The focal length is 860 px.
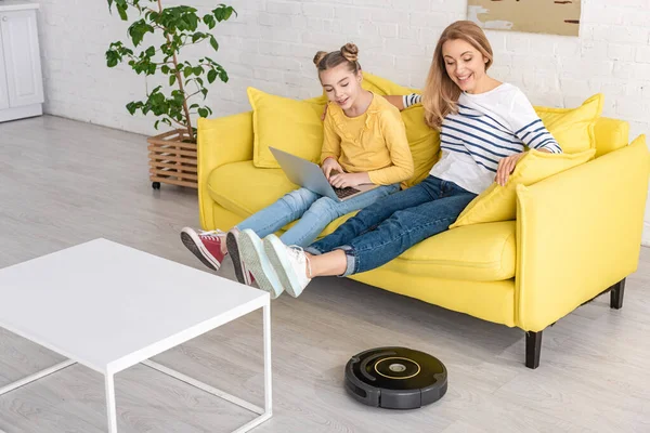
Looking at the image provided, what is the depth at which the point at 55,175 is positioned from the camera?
4.73 meters

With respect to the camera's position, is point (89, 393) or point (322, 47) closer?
point (89, 393)

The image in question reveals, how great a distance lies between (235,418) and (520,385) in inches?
33.1

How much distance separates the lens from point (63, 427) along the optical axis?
2338 millimetres

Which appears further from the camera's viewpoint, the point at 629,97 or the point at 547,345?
the point at 629,97

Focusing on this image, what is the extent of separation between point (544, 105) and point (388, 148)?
953mm

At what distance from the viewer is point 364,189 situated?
122 inches

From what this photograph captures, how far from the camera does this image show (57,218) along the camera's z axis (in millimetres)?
4043

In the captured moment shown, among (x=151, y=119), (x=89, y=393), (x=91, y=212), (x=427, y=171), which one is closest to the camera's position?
(x=89, y=393)

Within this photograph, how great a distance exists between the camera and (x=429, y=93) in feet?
10.1

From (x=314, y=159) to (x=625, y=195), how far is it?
1.24m

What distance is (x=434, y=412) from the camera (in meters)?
2.39

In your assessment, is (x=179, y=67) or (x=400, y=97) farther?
(x=179, y=67)

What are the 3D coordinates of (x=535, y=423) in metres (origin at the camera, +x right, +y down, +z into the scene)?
(0.57, 0.56, 2.33)

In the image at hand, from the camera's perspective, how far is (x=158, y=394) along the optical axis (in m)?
2.50

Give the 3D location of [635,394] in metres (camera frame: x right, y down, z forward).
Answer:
(0.90, 0.52, 2.48)

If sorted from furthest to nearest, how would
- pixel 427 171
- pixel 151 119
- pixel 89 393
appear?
pixel 151 119 > pixel 427 171 > pixel 89 393

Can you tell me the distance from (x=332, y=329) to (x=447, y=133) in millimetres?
808

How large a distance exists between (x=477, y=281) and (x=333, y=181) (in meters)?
0.74

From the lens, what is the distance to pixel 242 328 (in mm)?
2928

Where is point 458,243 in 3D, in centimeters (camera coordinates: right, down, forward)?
(41, 8, 265)

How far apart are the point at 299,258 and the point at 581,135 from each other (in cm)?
106

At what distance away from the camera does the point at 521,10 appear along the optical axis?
12.0 feet
